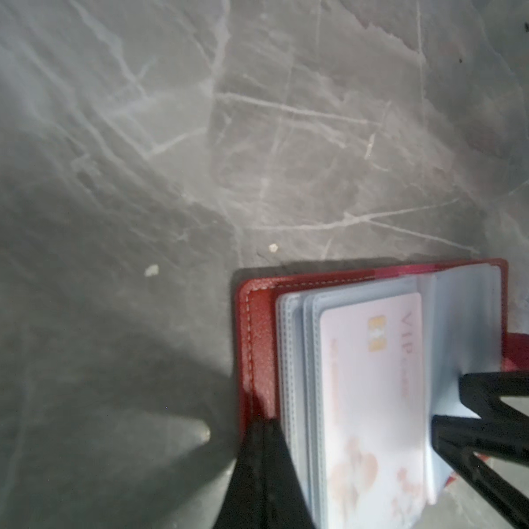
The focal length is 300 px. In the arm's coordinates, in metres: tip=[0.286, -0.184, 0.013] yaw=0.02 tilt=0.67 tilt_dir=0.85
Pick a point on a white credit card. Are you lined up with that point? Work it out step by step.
White credit card: pixel (372, 349)
Going straight down, the gripper lands at: (259, 431)
Error right in the image ≈ 0.042 m
Error up in the image ≈ 0.022 m
Image right, in the arm's axes = (cos(yaw), sin(yaw)) = (cos(0.02), sin(0.02)) = (1.000, 0.020)
Image up, in the arm's axes = (-sin(yaw), cos(yaw)) = (-0.020, 1.000)
Move = error right × image right + error up × image up = 0.042 × (1.000, 0.020) + 0.022 × (-0.020, 1.000) = (0.042, 0.023) m
New position = tip + move = (0.286, -0.184) + (0.042, 0.023) = (0.328, -0.161) m
Distance to move = √(0.042² + 0.023²) = 0.048 m
Lined up (within 0.02 m)? 0.048 ≥ 0.02, so no
